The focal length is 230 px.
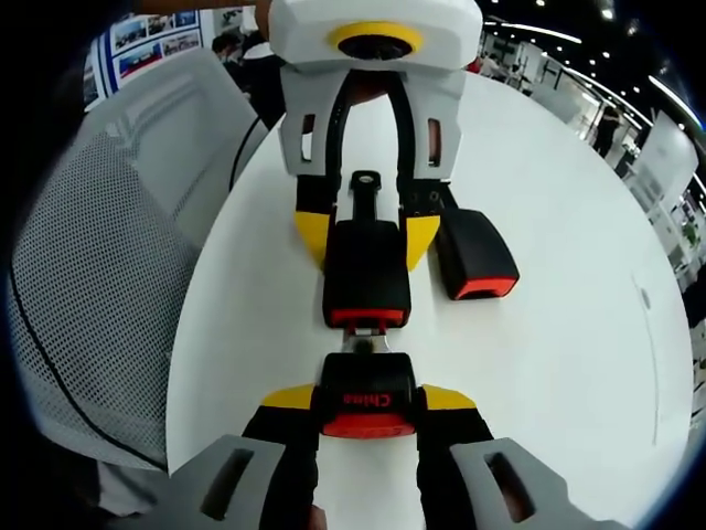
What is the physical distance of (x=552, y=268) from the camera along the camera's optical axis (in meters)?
0.18

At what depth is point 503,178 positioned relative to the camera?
0.25 meters

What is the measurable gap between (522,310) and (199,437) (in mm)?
266

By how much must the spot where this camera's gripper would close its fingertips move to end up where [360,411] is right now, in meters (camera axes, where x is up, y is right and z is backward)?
(-0.004, -0.004, 0.026)

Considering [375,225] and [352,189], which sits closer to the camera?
[375,225]

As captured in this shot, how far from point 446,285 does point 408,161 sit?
93mm

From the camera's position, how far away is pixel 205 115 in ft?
0.65

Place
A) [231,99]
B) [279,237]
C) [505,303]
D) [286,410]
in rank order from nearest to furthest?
[286,410], [505,303], [279,237], [231,99]

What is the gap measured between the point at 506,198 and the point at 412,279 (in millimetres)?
177

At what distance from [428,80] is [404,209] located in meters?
0.08

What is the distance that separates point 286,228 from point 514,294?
205 millimetres

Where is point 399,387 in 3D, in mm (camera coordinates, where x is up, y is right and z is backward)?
(-56, 20, -106)

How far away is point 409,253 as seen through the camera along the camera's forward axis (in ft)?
0.51

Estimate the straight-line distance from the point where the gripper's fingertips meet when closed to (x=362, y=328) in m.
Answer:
0.03

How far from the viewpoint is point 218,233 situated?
192mm

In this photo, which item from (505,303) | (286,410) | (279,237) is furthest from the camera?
(279,237)

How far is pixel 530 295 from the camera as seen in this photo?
16.7 centimetres

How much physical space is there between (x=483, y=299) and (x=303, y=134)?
169 mm

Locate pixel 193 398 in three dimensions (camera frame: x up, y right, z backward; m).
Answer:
(-0.088, -0.119, -0.119)

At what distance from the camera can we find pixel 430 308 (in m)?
0.16

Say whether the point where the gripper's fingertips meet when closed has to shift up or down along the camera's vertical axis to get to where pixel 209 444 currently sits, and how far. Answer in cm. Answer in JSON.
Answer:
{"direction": "down", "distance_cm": 5.4}

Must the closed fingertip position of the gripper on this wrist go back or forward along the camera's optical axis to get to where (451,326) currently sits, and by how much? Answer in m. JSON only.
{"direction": "forward", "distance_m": 0.028}

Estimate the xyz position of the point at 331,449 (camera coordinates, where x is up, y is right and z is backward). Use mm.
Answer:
(-106, -17, -112)

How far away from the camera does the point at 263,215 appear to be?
0.664 feet

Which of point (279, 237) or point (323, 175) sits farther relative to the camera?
point (279, 237)

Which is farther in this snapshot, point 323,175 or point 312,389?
point 323,175

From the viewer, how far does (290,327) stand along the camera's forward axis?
151 mm
